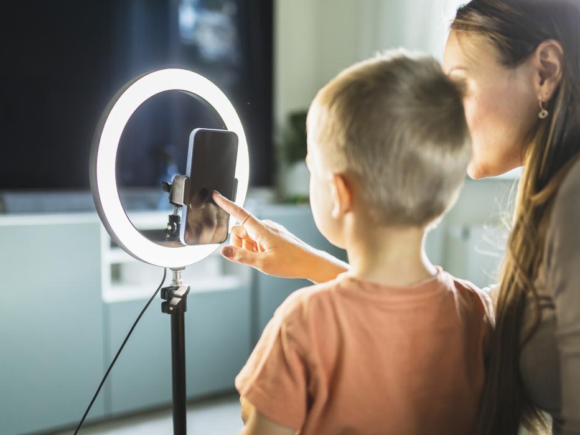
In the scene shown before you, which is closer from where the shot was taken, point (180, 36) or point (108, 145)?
point (108, 145)

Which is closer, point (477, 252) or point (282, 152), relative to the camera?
point (477, 252)

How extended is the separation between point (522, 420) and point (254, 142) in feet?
6.89

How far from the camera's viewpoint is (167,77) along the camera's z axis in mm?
759

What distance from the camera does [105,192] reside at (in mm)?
720

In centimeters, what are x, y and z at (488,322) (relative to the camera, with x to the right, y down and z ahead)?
(26, 14, 74)

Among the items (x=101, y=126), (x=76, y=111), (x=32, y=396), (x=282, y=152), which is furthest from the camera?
(x=282, y=152)

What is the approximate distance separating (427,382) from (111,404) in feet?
5.36

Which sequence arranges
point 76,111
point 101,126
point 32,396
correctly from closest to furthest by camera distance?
point 101,126
point 32,396
point 76,111

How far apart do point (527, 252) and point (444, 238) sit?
191 centimetres

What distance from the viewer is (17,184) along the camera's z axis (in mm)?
2109

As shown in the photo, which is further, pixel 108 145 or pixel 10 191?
pixel 10 191

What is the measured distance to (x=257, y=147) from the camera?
9.06ft

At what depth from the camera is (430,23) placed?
251cm

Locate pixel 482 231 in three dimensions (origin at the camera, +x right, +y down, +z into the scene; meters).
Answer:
(0.83, 0.06, 2.48)

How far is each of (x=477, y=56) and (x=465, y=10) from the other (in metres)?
0.07

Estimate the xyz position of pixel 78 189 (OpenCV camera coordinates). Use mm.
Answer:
(-809, -107, 2215)

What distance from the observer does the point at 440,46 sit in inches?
97.6

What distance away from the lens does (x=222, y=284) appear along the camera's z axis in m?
2.30

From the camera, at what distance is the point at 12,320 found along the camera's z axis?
1.82 meters

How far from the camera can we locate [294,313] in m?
0.62

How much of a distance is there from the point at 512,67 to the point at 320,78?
7.91ft

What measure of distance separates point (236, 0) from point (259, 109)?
504 mm
